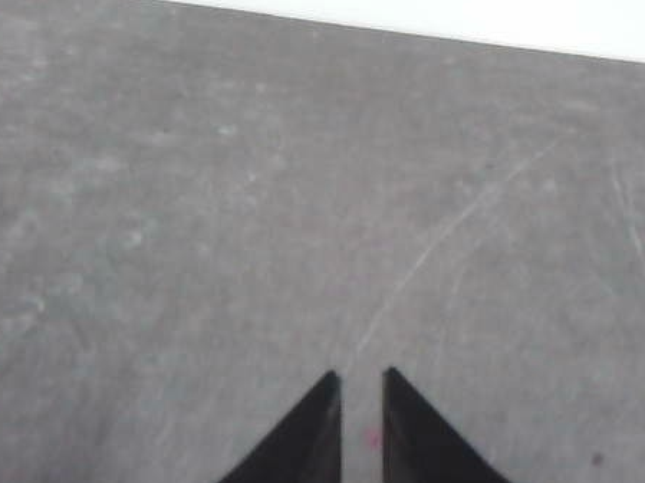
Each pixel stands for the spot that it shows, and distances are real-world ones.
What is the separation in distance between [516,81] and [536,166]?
0.575ft

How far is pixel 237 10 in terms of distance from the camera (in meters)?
0.673

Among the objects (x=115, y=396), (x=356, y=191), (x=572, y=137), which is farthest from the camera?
(x=572, y=137)

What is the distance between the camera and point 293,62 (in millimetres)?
580

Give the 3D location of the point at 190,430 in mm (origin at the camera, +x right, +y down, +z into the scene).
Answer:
(-50, 71, 249)

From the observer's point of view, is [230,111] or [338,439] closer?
[338,439]

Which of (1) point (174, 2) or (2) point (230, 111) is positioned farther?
(1) point (174, 2)

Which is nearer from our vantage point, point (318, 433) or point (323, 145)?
point (318, 433)

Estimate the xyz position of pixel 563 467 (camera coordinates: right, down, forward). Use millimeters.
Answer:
(95, 89, 251)

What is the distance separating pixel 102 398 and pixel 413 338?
136 millimetres

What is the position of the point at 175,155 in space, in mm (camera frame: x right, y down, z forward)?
(-93, -54, 418)

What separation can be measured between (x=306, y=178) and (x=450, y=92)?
21.7cm

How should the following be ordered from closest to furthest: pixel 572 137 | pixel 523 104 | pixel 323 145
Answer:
pixel 323 145 < pixel 572 137 < pixel 523 104

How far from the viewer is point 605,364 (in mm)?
302

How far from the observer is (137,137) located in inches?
17.02

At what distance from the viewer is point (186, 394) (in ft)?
0.862

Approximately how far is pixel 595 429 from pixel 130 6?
0.573 metres

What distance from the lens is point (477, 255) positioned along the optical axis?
1.196ft

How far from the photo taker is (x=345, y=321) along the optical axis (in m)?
0.307

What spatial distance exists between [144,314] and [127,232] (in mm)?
65

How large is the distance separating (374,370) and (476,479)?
0.204 metres

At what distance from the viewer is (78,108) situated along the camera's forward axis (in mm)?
456

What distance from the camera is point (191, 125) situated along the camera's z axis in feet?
1.493
